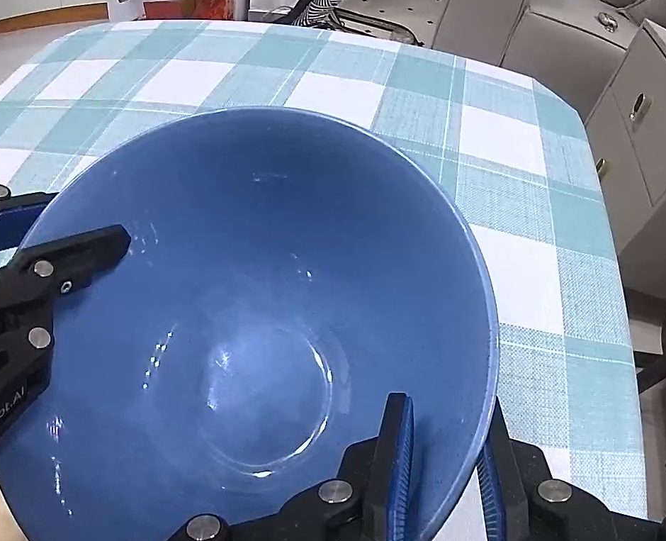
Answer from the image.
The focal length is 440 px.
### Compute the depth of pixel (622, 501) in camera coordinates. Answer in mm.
176 millimeters from the camera.

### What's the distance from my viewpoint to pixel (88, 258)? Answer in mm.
146 millimeters.

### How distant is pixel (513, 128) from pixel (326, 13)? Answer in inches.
My estimate is 53.7 inches.

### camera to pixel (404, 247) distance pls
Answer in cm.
It's roughly 15.4 centimeters from the lens.

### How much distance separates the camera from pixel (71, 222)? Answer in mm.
148 millimeters or so.

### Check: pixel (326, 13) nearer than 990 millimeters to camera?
No

